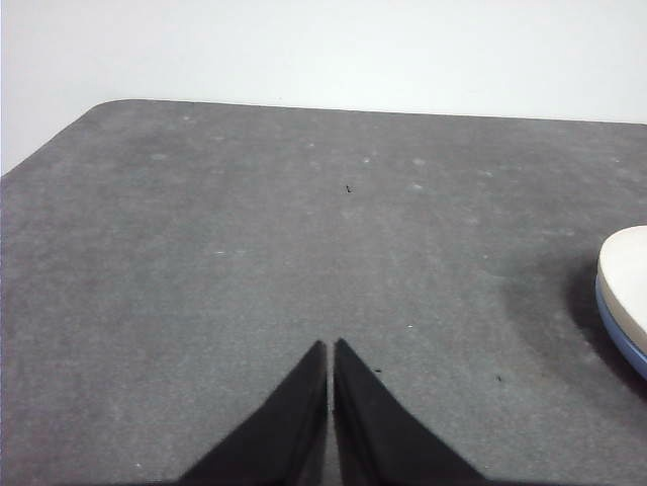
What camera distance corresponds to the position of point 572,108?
725 millimetres

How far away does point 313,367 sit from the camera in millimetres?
105

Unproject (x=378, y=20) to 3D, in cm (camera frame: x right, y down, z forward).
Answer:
(6.6, -31.0, 64.2)

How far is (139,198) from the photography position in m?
0.428

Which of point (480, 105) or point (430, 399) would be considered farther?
point (480, 105)

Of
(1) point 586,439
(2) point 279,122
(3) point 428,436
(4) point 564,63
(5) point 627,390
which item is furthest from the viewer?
(4) point 564,63

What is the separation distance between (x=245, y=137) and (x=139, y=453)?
0.430m

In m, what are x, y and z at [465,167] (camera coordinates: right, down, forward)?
(0.159, -0.090, 0.546)

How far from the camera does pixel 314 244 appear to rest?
1.264 feet

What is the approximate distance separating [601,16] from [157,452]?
76.7 cm

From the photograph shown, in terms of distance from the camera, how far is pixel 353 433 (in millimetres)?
87

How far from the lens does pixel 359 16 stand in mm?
638

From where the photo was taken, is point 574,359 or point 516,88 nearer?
point 574,359

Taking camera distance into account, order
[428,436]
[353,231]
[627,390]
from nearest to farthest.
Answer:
[428,436] < [627,390] < [353,231]

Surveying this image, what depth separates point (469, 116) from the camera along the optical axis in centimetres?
71.8

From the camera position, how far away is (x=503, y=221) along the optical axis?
17.32 inches

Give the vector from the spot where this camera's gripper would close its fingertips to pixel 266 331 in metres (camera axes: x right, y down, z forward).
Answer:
(-0.043, 0.027, 0.172)

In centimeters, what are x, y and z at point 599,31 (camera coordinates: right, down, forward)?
(39.0, -30.7, 66.7)

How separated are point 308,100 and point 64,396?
547 mm

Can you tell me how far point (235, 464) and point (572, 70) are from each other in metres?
0.786

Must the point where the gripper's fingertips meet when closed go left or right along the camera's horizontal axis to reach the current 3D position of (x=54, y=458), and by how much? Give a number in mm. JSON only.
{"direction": "left", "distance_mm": 131}

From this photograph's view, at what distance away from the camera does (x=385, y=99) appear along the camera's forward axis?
69.8cm

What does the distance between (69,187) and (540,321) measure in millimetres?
424

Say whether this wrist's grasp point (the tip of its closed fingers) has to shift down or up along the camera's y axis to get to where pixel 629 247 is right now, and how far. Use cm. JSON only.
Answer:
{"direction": "up", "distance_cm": 2.7}

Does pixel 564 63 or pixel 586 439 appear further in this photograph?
pixel 564 63

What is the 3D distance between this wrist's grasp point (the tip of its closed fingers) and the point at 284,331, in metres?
0.178

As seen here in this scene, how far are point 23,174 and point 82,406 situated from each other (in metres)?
0.313
